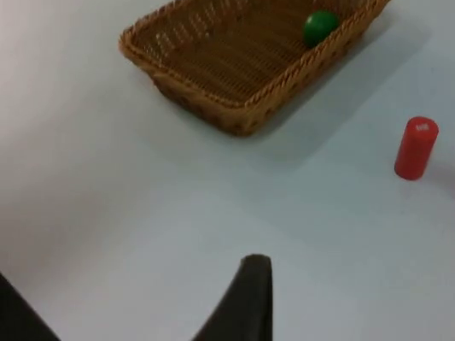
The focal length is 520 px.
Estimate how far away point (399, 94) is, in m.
0.593
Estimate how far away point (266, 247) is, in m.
0.460
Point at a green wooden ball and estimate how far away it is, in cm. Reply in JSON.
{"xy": [321, 22], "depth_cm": 59.4}
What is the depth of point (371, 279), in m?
0.440
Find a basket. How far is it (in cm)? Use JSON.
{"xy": [223, 49], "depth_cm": 62.9}
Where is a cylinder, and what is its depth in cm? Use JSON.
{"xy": [422, 129], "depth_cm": 47.2}
